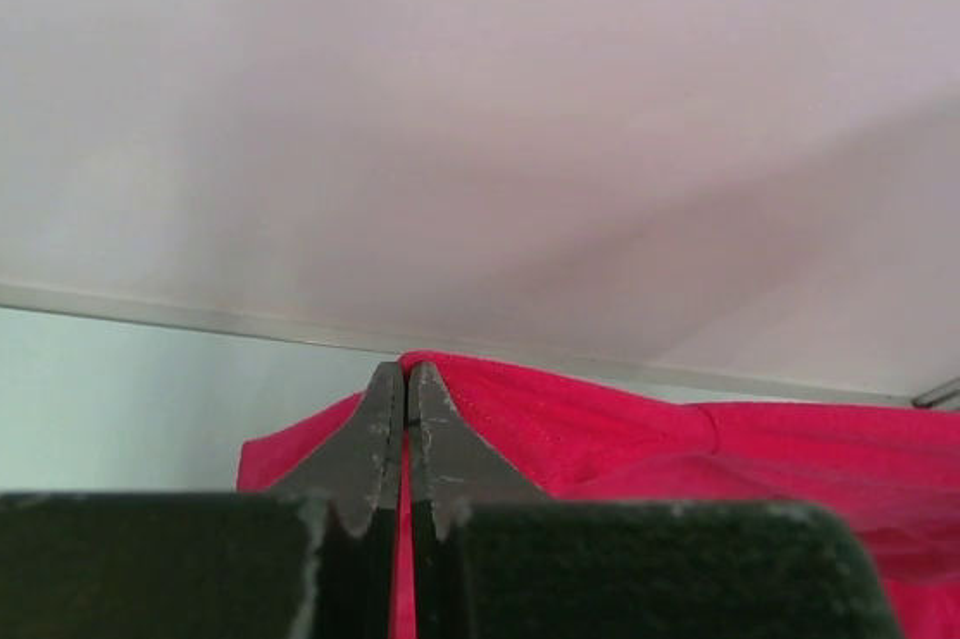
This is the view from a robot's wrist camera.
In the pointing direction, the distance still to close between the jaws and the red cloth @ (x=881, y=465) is 1.2 centimetres.
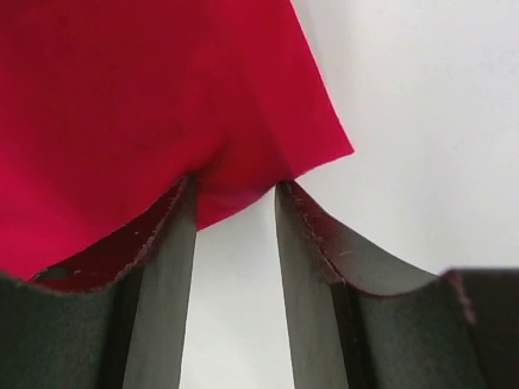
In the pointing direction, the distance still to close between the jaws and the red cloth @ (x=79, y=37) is 2.2 centimetres.
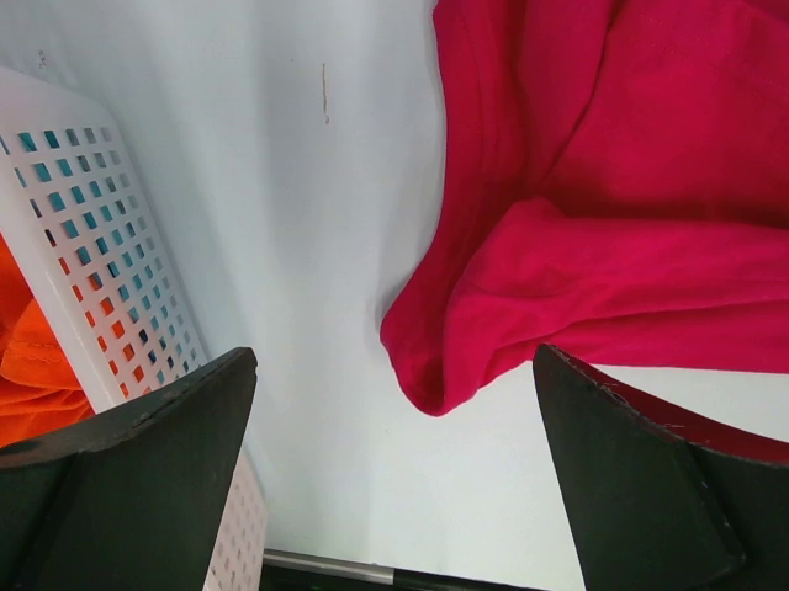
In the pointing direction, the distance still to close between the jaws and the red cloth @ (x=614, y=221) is 6.4 centimetres.
